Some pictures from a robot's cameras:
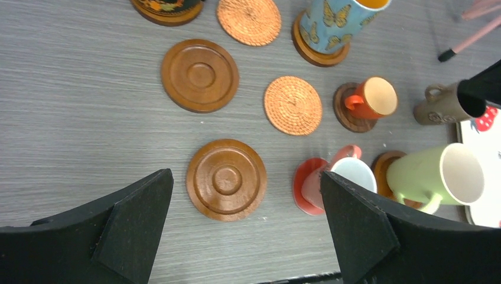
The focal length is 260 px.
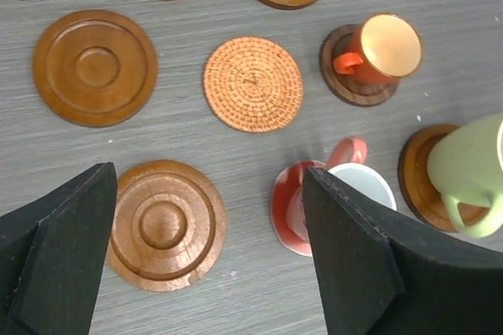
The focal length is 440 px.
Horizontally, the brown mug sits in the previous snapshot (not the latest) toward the right.
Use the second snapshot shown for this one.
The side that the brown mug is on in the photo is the right.
